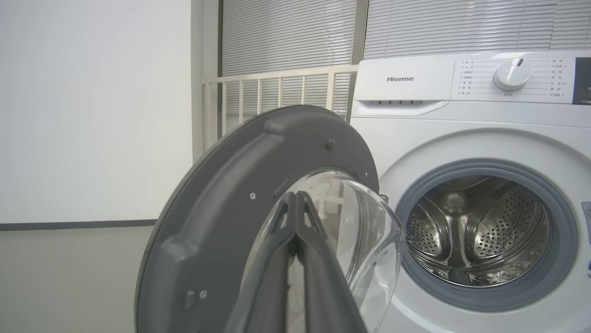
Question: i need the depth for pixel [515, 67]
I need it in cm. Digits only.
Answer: 40.5

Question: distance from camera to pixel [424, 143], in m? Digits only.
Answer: 0.501

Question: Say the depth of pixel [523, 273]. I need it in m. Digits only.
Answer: 0.457

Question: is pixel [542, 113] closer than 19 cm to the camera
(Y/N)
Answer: N

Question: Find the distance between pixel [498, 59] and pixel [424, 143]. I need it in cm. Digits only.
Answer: 20.8

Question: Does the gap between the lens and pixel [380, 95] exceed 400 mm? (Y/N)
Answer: Y

